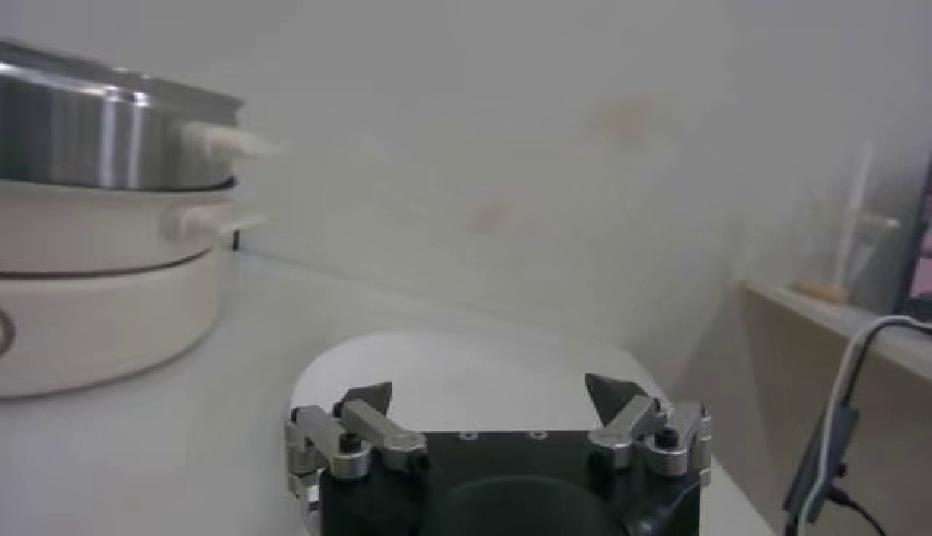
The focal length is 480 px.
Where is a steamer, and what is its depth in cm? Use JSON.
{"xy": [102, 233], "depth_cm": 31.1}
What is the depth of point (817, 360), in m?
0.770
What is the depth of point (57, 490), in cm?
26.3
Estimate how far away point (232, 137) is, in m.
0.353
